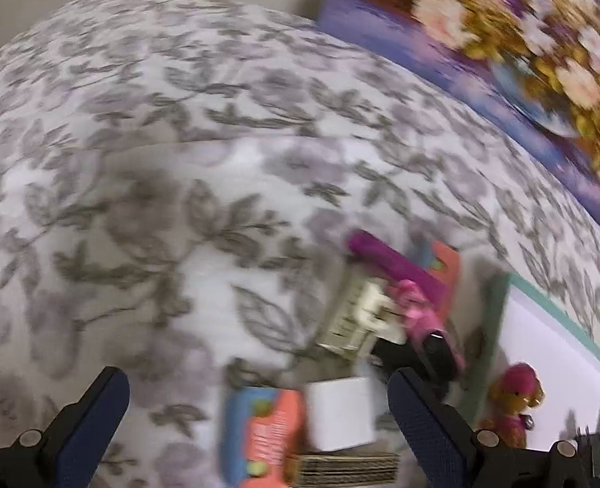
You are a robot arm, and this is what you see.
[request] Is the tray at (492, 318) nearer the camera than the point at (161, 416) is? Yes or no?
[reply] no
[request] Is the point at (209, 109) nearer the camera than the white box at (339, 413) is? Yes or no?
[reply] no
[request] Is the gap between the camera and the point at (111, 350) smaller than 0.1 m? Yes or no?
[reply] no
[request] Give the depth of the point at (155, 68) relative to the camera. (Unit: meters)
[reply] 0.290
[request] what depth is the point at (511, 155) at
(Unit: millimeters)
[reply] 352
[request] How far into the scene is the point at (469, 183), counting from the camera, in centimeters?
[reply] 29.2
